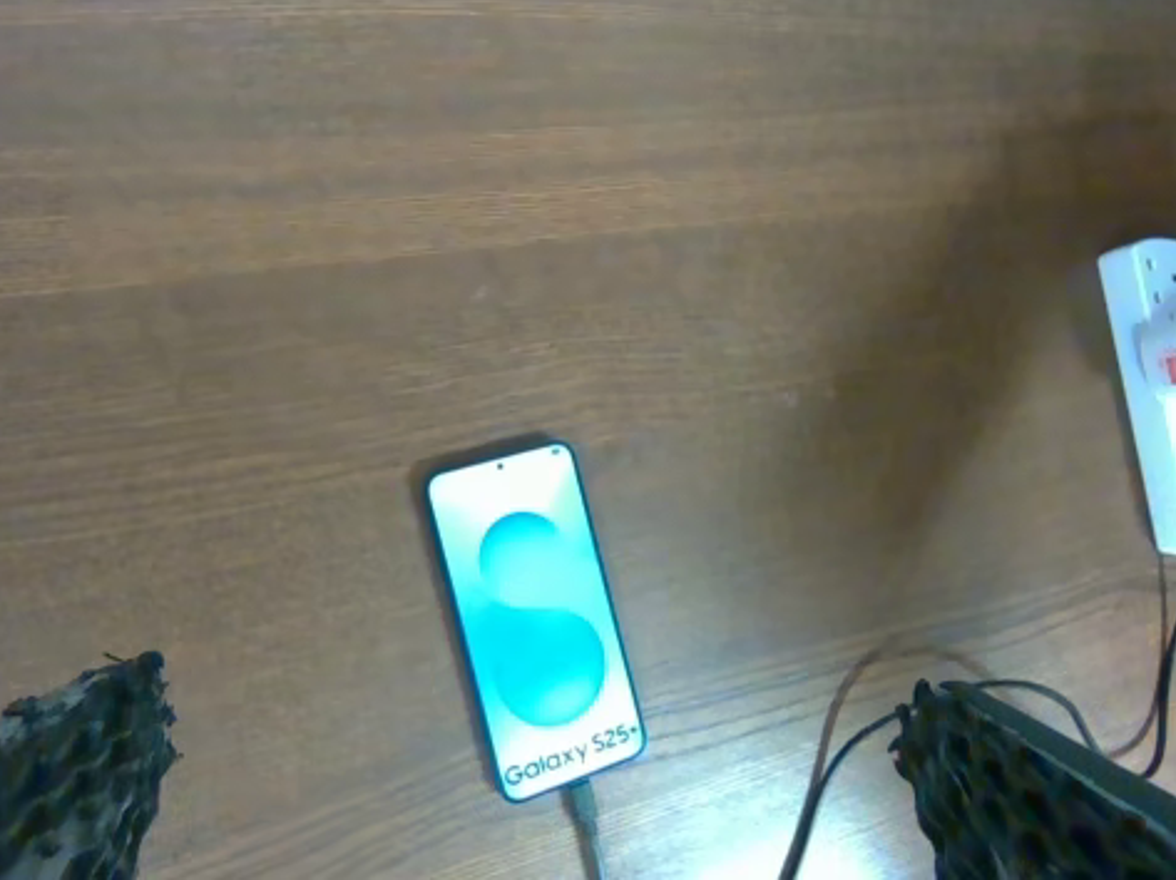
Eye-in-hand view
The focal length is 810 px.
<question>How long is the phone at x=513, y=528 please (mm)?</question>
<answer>158 millimeters</answer>
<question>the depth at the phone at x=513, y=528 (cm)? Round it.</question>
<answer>38 centimeters</answer>
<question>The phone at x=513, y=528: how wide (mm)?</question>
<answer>74 millimeters</answer>
